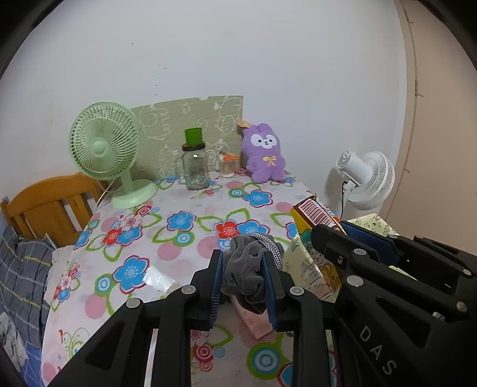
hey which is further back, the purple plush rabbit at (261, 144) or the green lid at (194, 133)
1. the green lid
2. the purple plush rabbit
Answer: 2
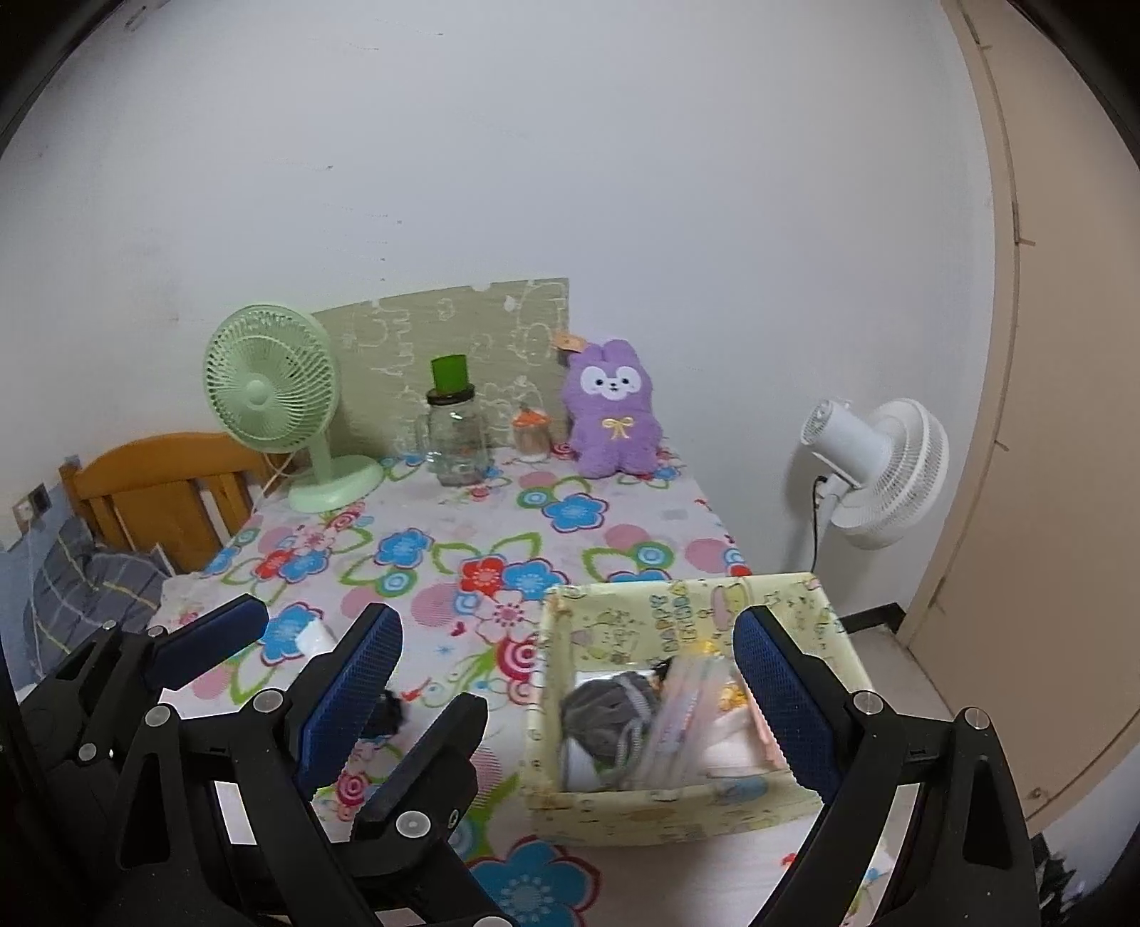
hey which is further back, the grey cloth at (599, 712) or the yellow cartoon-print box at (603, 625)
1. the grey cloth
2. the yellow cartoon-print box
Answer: 2
